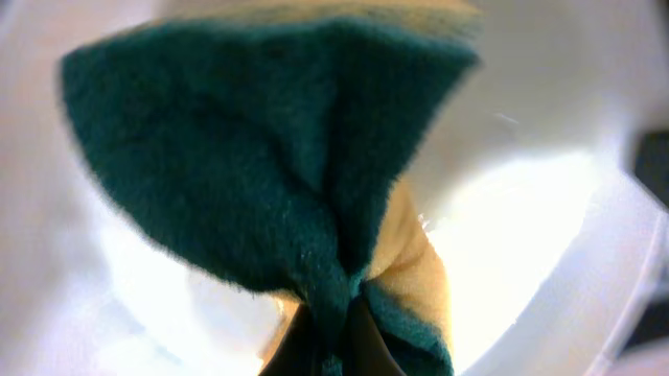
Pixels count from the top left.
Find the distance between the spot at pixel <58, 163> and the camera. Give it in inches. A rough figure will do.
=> 3 in
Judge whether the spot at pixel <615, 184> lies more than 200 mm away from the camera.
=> no
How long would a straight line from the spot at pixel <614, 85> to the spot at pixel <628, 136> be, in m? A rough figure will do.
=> 0.02 m
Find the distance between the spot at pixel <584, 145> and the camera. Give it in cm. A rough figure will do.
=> 12 cm
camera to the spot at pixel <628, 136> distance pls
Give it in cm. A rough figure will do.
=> 12 cm
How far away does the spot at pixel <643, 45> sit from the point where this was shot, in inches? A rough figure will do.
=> 4 in
